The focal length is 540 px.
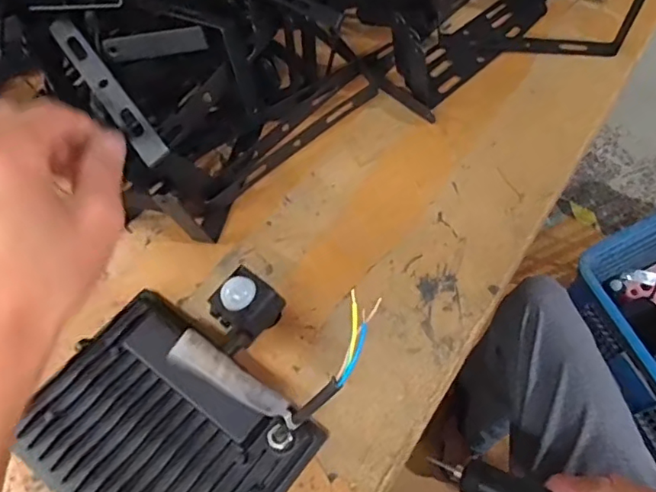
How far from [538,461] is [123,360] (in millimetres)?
426

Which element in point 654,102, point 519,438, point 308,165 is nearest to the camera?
point 308,165

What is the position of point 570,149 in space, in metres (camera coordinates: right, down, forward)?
(0.215, -0.086, 0.446)

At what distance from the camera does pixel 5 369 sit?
24.8cm

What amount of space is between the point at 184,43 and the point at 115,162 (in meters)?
0.19

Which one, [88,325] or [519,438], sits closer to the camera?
[88,325]

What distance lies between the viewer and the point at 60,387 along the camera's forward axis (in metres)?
0.41

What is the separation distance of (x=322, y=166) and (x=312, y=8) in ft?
0.43

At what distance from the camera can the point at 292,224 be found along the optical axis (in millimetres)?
459

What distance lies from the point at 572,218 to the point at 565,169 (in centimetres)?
90.1

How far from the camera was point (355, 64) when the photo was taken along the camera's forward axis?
0.48 metres

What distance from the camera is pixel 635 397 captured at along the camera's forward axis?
2.819 feet

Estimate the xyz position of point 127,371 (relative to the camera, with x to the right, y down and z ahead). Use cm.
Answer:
(-13.3, 8.5, 40.5)

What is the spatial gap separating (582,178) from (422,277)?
103.3cm

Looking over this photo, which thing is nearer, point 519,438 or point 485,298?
point 485,298

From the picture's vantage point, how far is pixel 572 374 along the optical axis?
0.59 meters

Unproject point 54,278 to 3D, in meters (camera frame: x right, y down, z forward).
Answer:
(-0.116, 0.014, 0.262)

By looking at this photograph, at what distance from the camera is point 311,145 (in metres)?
0.49

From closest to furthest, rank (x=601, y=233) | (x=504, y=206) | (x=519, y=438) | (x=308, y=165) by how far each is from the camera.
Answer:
(x=504, y=206), (x=308, y=165), (x=519, y=438), (x=601, y=233)

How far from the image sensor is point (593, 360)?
62.0 cm

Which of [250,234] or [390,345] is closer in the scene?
[390,345]

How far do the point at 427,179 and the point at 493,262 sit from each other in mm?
94

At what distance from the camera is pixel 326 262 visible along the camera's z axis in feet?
1.43
